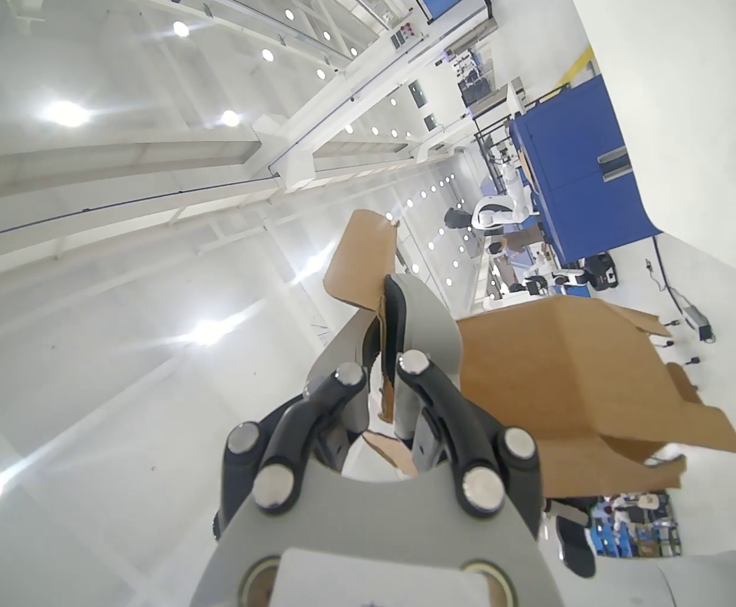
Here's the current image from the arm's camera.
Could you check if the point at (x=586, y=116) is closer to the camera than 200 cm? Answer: Yes.
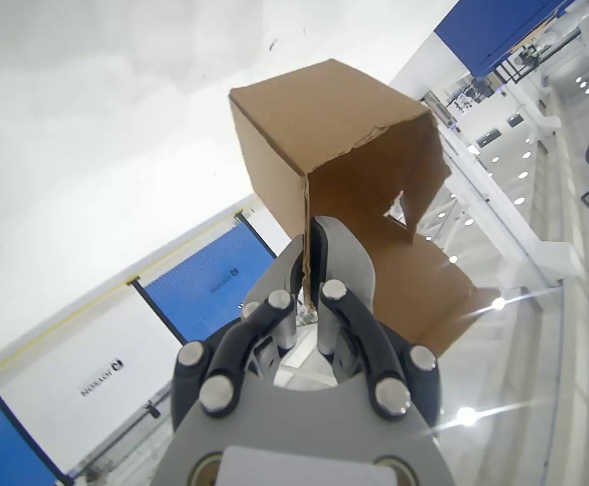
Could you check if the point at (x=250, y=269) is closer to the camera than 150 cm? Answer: No.
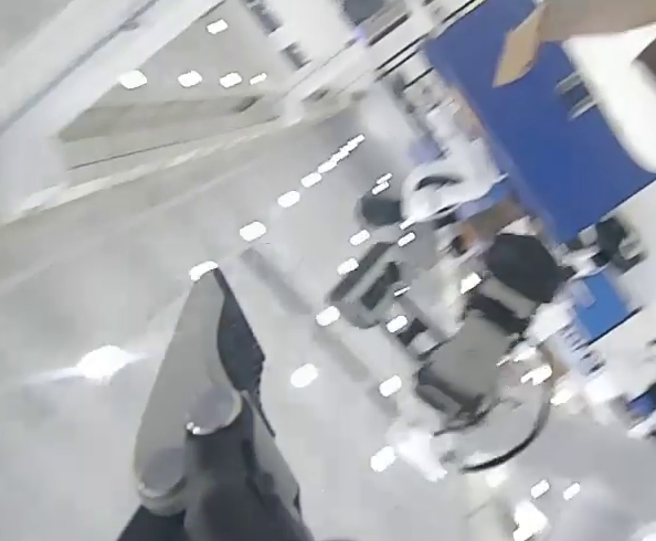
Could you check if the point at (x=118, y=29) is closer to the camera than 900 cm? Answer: Yes.
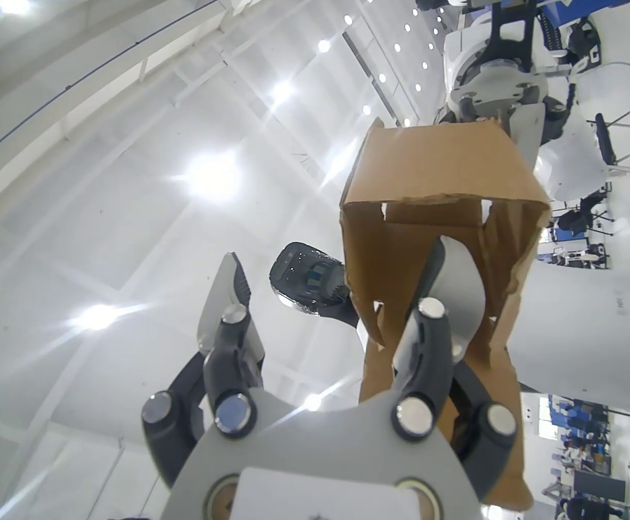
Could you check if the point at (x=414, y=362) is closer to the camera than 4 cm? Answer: No.
